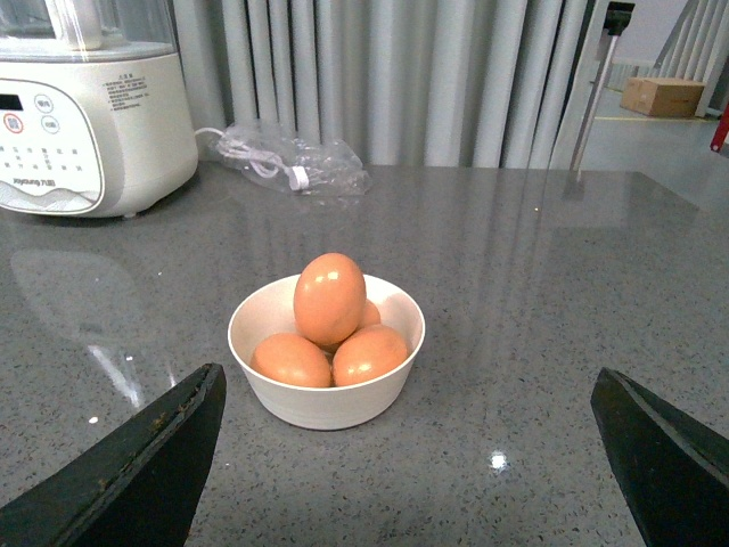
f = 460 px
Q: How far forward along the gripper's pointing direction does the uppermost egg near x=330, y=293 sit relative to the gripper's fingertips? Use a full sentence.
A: The approach-axis offset between the TCP and the uppermost egg near x=330, y=293 is 147 mm.
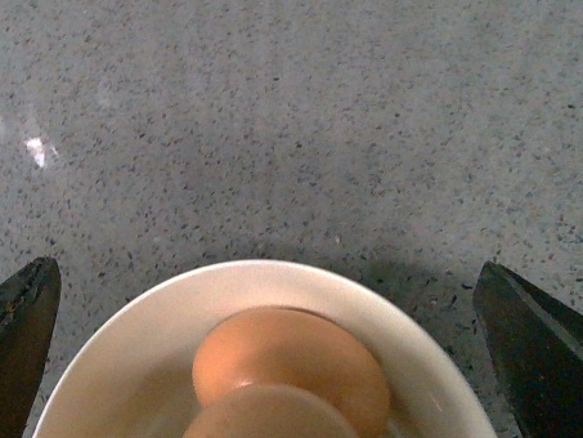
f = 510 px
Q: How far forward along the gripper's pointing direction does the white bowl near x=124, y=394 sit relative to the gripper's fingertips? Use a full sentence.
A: The approach-axis offset between the TCP and the white bowl near x=124, y=394 is 17 mm.
